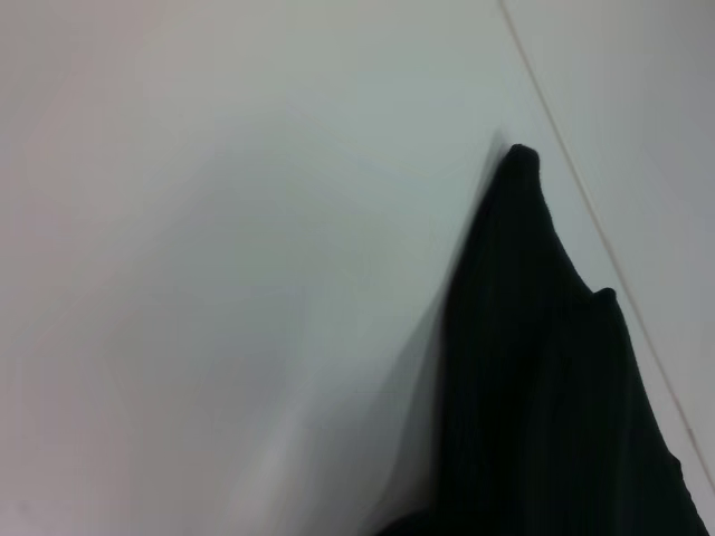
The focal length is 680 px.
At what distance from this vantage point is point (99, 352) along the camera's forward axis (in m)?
0.13

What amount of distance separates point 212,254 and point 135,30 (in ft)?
0.17

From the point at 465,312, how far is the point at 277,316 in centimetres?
8.7

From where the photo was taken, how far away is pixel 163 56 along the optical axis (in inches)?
5.99

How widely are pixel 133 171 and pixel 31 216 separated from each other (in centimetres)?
2.4

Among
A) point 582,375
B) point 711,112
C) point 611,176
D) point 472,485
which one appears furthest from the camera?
point 711,112

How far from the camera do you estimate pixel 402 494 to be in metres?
0.20

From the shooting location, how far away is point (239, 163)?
6.55 inches

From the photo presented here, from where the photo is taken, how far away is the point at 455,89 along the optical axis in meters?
0.25

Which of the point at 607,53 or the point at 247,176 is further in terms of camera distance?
the point at 607,53

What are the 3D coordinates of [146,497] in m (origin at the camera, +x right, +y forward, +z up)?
(-0.041, 0.138, -0.045)

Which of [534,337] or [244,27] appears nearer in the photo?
[244,27]

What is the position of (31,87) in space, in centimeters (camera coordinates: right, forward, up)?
(-5.9, 12.8, 3.4)

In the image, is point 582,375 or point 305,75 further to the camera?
point 582,375

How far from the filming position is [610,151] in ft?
1.24

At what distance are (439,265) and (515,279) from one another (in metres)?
0.05

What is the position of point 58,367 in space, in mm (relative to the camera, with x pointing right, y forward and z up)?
(-54, 127, -18)

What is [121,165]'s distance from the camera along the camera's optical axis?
0.463ft

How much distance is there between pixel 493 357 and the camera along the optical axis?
0.799ft

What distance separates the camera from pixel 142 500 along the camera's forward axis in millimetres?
137

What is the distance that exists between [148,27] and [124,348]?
70 mm

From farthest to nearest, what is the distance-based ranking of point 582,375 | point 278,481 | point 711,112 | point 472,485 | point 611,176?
point 711,112 → point 611,176 → point 582,375 → point 472,485 → point 278,481
